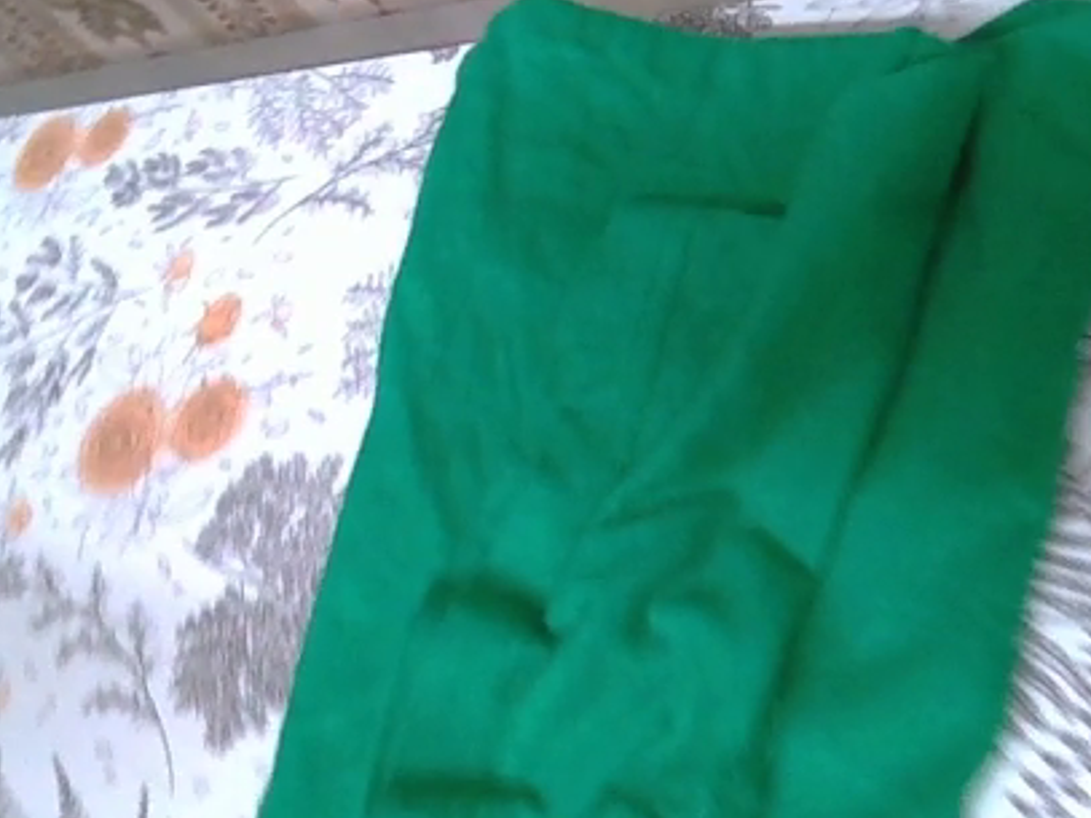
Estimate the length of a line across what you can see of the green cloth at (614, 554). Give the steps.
True size ≈ 16.6 cm
Edge pixels: (349, 491), (1014, 650)
Size in the image = sqrt((1014 - 349)^2 + (650 - 491)^2) = 684 px
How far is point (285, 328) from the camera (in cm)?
34.6
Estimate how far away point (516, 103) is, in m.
0.293
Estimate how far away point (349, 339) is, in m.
0.330
